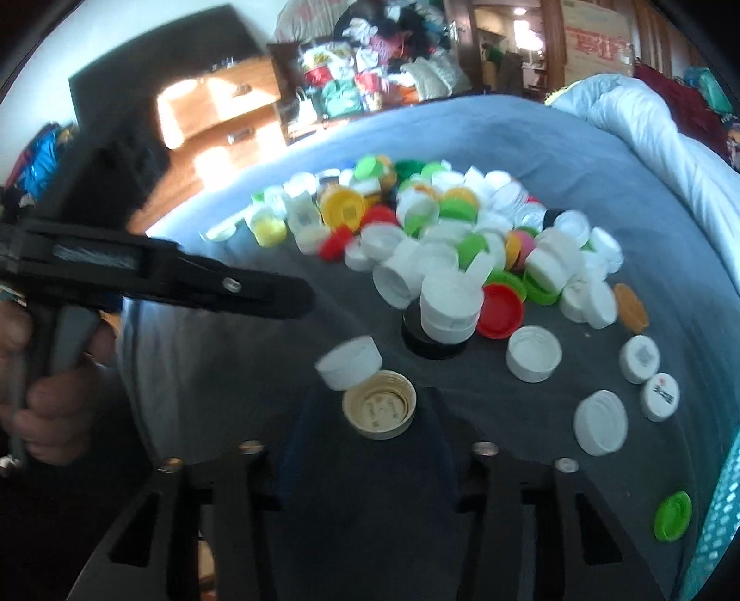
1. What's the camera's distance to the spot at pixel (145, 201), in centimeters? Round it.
Approx. 13 cm
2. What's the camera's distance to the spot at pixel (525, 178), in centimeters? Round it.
Approx. 30 cm
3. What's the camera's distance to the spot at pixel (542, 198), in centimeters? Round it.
Approx. 26 cm
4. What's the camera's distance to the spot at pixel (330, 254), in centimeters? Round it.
Approx. 21 cm
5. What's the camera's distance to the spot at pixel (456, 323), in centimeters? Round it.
Approx. 13 cm
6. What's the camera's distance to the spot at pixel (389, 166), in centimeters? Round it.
Approx. 27 cm
